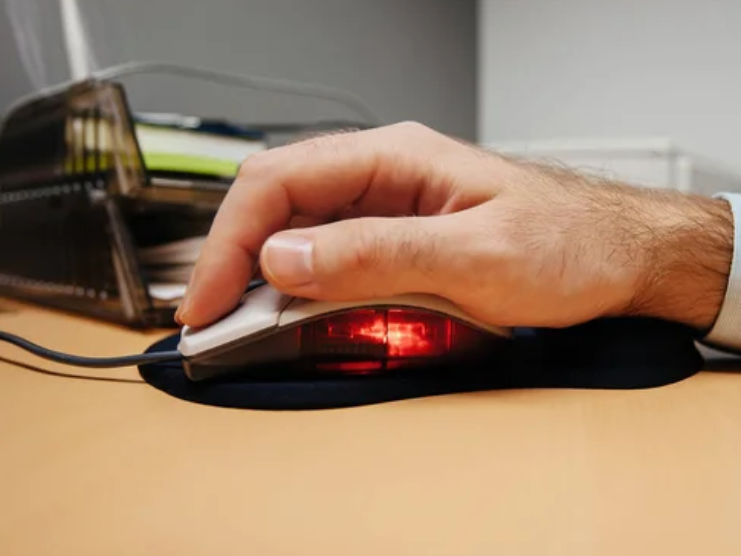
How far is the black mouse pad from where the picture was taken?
Roughly 312 millimeters.
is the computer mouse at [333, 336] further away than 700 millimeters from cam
No
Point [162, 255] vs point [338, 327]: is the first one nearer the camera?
No
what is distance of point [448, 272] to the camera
293 millimeters.
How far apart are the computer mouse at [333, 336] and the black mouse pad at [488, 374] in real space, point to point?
56 millimeters or so.
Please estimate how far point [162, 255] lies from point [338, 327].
It comes to 178 millimeters.
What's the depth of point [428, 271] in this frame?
Somewhere near 291 millimeters.
